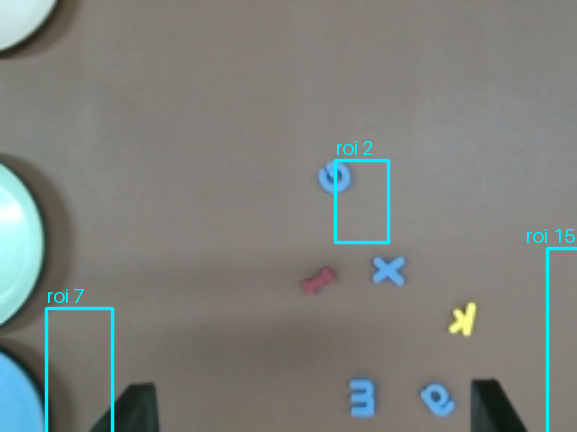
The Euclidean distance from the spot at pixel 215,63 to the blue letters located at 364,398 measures 38.1 centimeters.
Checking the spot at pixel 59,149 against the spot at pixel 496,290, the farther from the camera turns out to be the spot at pixel 59,149.
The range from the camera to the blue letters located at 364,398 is 54.5 centimeters.
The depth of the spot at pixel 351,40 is 54.2 centimeters.
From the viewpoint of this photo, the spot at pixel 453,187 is 52.6 centimeters away.
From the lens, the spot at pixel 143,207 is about 58.9 centimeters away.
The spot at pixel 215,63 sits 57.1 centimeters from the camera.
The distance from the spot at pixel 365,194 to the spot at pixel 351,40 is 16.1 centimeters.
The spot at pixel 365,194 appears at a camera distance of 54.4 centimeters.
